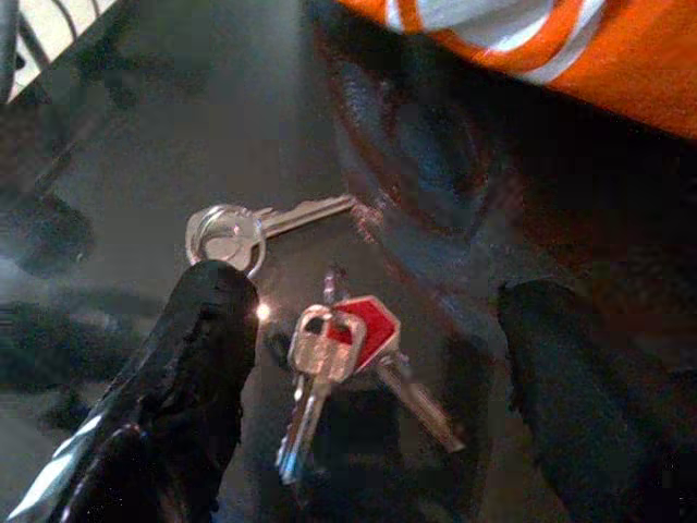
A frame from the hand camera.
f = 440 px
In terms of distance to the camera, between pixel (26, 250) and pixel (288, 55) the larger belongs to pixel (288, 55).
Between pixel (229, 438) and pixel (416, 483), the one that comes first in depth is pixel (229, 438).
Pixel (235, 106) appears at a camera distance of 17.8 centimeters.
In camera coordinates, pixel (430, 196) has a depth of 16.1 centimeters.
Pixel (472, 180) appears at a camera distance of 16.3 centimeters.
